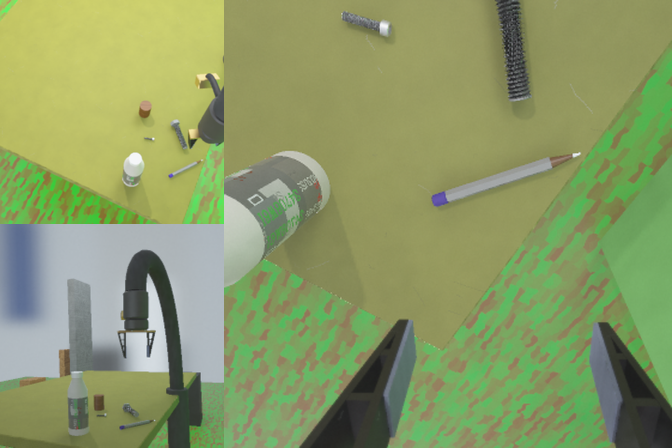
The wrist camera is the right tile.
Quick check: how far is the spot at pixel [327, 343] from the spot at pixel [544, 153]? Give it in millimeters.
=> approx. 1089 millimeters
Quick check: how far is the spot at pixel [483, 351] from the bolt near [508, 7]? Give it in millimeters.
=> approx. 1043 millimeters
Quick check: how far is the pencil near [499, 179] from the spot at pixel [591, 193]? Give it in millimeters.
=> approx. 706 millimeters
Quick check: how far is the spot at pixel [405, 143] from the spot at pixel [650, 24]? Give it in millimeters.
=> approx. 180 millimeters
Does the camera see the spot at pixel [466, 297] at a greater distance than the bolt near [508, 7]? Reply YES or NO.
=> YES
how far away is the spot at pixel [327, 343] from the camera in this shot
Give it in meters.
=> approx. 1.222 meters
